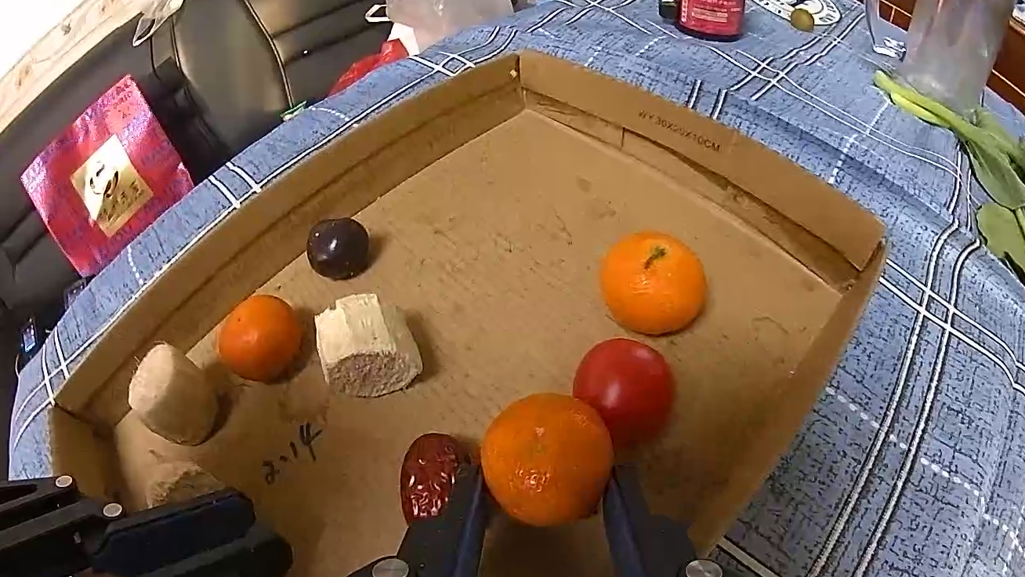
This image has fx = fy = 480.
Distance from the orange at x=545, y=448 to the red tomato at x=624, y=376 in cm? roughly 3.5cm
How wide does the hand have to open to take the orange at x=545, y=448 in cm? 3.1cm, roughly.
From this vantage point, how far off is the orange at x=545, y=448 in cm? About 10.8cm.
